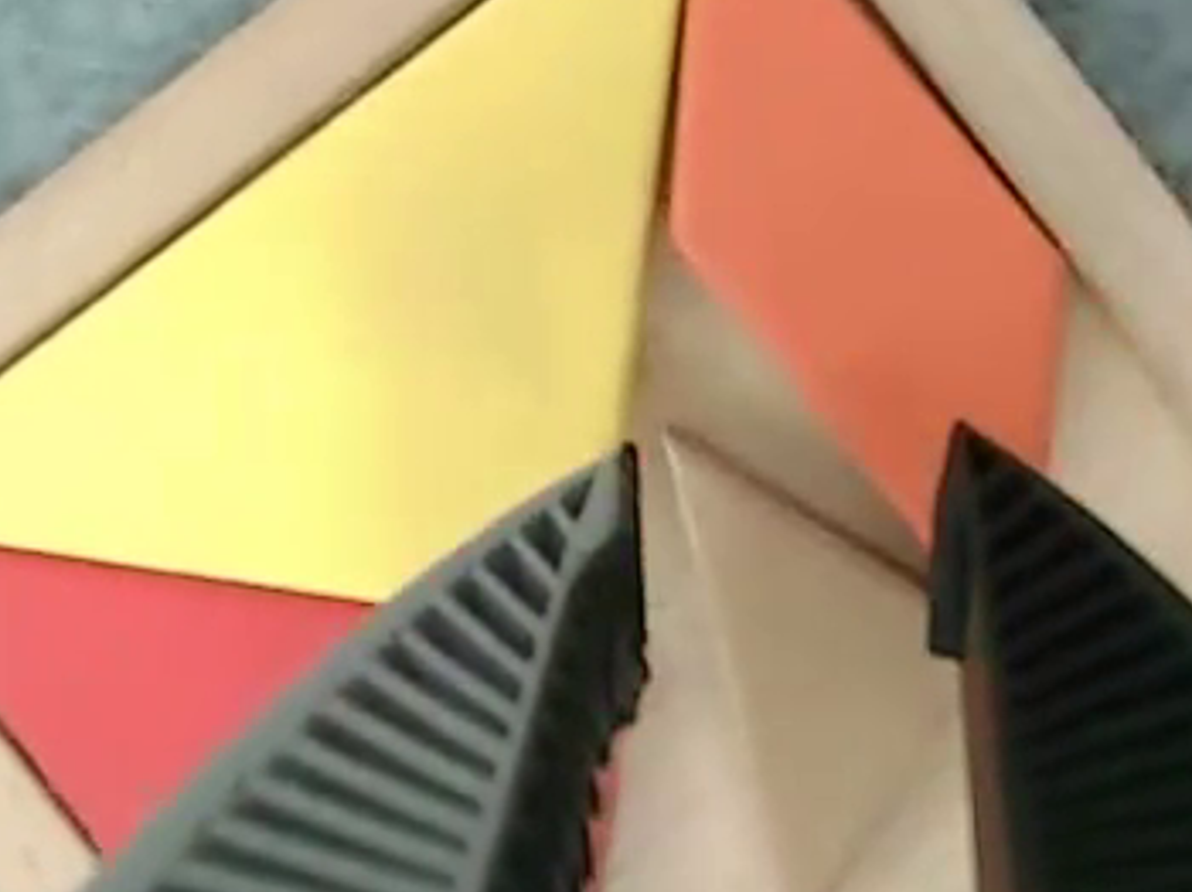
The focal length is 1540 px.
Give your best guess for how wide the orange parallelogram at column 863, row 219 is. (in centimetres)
about 2.4 cm

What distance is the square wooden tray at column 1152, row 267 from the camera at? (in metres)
about 0.130 m

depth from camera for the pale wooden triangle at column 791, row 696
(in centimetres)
about 13.2 cm

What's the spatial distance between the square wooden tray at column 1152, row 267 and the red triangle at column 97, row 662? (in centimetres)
about 9.4 cm

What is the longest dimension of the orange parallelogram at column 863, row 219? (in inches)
about 1.8 in

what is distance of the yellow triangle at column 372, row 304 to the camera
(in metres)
about 0.127 m

